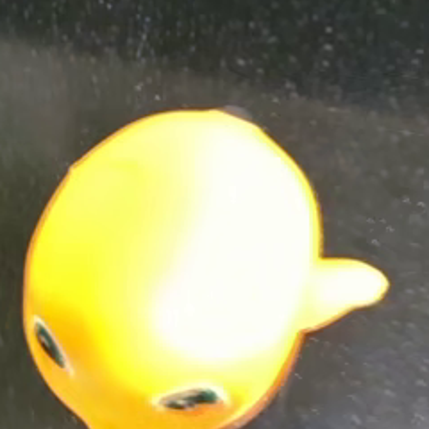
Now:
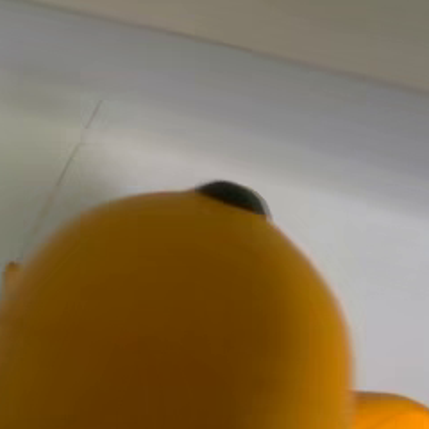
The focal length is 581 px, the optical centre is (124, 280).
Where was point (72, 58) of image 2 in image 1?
out of view
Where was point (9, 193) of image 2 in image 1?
out of view
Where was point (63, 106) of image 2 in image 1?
out of view
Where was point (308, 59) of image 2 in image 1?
out of view
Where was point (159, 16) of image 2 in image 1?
out of view
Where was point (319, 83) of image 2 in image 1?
out of view
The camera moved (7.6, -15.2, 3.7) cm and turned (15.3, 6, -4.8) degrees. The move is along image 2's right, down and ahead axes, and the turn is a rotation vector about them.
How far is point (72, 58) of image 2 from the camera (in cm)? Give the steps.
In image 1: out of view, so can't triangulate
Estimated depth ≈ 25.5 cm
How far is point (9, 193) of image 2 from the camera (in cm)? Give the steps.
In image 1: out of view, so can't triangulate
Estimated depth ≈ 22.4 cm
